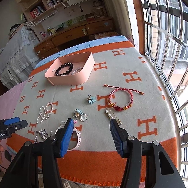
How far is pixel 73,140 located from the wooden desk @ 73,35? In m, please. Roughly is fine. around 1.16 m
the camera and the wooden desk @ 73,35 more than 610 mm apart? yes
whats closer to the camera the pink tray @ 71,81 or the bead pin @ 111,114 the bead pin
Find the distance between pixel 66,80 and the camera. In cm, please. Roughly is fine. around 28 cm
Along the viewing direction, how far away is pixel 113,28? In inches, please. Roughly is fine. around 33 in
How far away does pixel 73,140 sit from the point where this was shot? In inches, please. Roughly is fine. around 7 in
